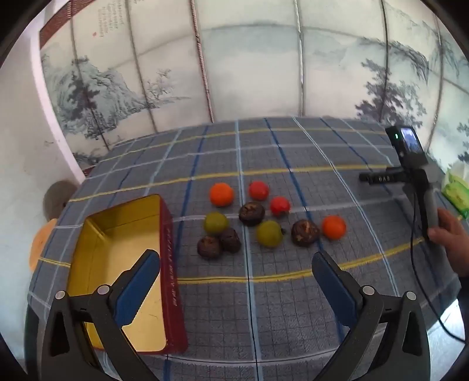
Query: Which way, left or right in the camera's view, would the green fruit located at (215, 222) move if kicked on the side turned away from the dark brown wrinkled fruit located at (305, 232)? Answer in JSON.
Result: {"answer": "right"}
Query: If this image were projected onto a thin screen and watched from in front of the screen, would the dark brown wrinkled fruit located at (305, 232) appear to the right or left of the orange fruit located at (222, 193)? Answer in JSON.
Result: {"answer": "right"}
